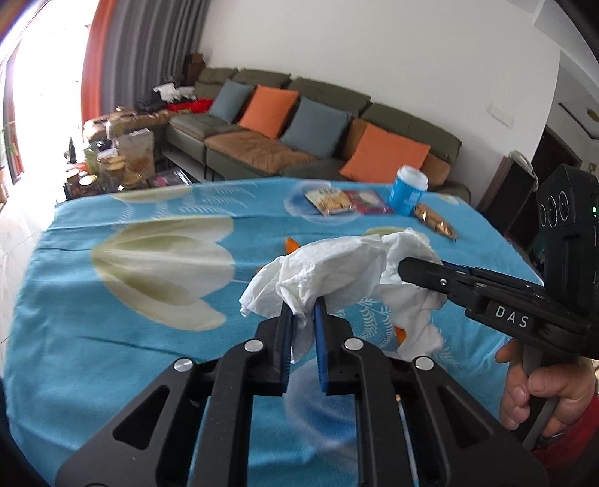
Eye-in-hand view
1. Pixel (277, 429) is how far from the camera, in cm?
11.0 centimetres, roughly.
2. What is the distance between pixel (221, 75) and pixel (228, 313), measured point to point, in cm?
289.4 centimetres or so.
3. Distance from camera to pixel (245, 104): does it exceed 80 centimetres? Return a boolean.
true
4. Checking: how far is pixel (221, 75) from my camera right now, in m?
That's 2.053 metres.
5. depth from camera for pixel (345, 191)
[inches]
It's roughly 14.7 inches from the lens.
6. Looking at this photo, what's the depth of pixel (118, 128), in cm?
Approximately 108.1 centimetres.
